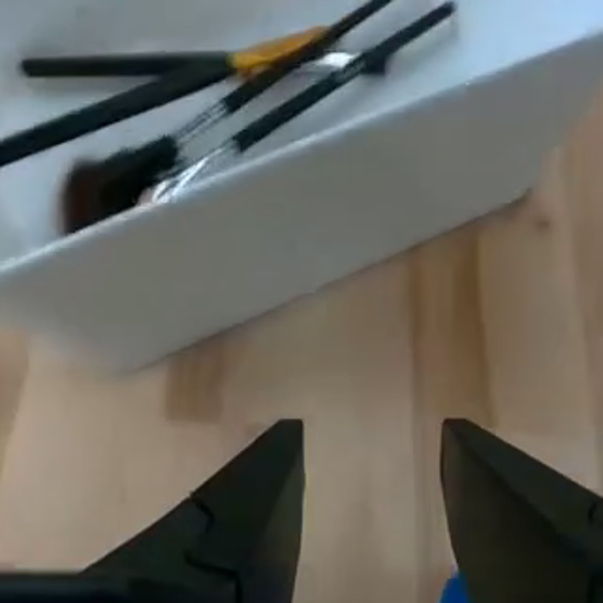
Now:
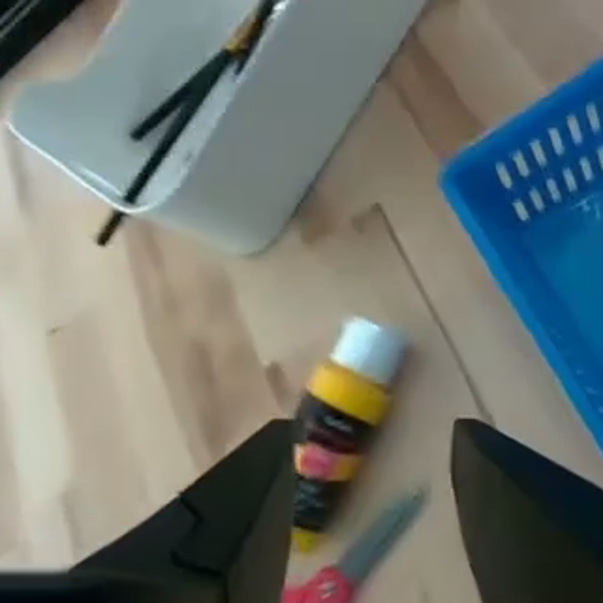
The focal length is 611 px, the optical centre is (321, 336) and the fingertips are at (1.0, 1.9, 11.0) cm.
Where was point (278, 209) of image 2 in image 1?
[169, 338]
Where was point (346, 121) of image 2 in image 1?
[328, 279]
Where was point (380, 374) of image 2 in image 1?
out of view
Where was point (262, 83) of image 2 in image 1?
[260, 196]
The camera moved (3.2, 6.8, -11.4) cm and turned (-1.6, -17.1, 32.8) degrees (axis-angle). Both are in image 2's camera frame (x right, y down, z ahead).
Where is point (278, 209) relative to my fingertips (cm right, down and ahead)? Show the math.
In image 1: (169, 338)
Lens distortion: small
Corrected for the turn = (169, 338) rotated by (1.6, 17.1, -32.8) degrees = (365, 351)
Shift in y = 351 - 209 = 142 px
Pixels from centre = 351 - 336 = 15 px
Depth = (focal length * move down - pixels from centre * move ahead) / shift = (611 * 6.8 - 15 * (-11.4)) / 142 = (4154.8 - (-171)) / 142 = 4325.8 / 142 = 30.5 cm
Right of the camera = (x - centre x) * depth / focal length = (278 - 321) * 30.5 / 611 = -2.1 cm
Down from the camera = (y - centre y) * depth / focal length = (209 - 336) * 30.5 / 611 = -6.3 cm
Offset = (right, down, depth) - fingertips = (-2.1, -6.3, 30.5) - (1.0, 1.9, 11.0) = (-3.1, -8.2, 19.5) cm
Between the fingers? no
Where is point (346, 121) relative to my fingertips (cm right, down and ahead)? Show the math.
In image 1: (328, 279)
Lens distortion: small
Corrected for the turn = (328, 279) rotated by (1.6, 17.1, -32.8) degrees = (467, 213)
Shift in x = 467 - 346 = 121 px
Pixels from centre = 467 - 321 = 146 px
Depth = (focal length * move right - pixels from centre * move ahead) / shift = (611 * 3.2 - 146 * (-11.4)) / 121 = (1955.2 - (-1664.4)) / 121 = 3619.6 / 121 = 29.9 cm
Right of the camera = (x - centre x) * depth / focal length = (346 - 321) * 29.9 / 611 = 1.2 cm
Down from the camera = (y - centre y) * depth / focal length = (121 - 336) * 29.9 / 611 = -10.5 cm
Offset = (right, down, depth) - fingertips = (1.2, -10.5, 29.9) - (1.0, 1.9, 11.0) = (0.2, -12.4, 18.9) cm
Between the fingers? no
